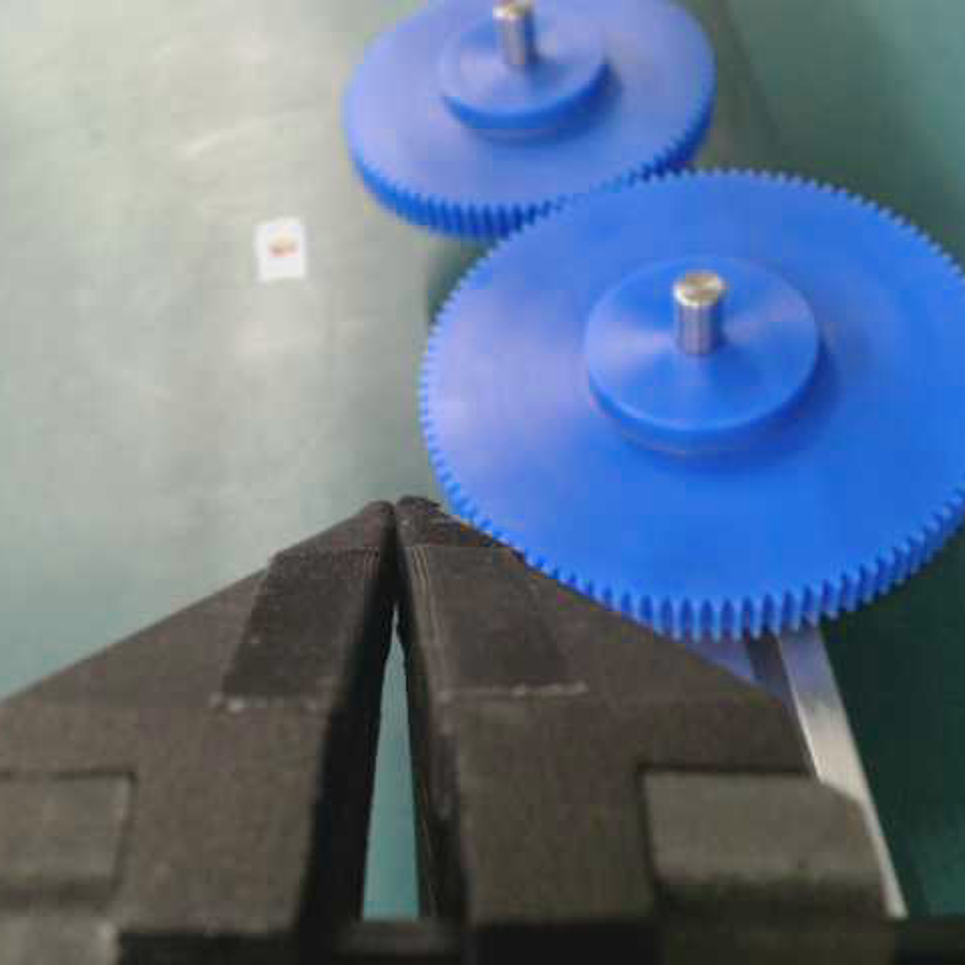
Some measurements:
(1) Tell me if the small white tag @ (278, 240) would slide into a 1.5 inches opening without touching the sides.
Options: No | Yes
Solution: Yes
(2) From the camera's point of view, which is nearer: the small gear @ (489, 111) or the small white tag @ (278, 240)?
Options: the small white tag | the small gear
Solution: the small gear
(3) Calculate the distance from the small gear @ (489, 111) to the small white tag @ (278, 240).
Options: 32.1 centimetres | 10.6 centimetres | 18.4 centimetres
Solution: 10.6 centimetres
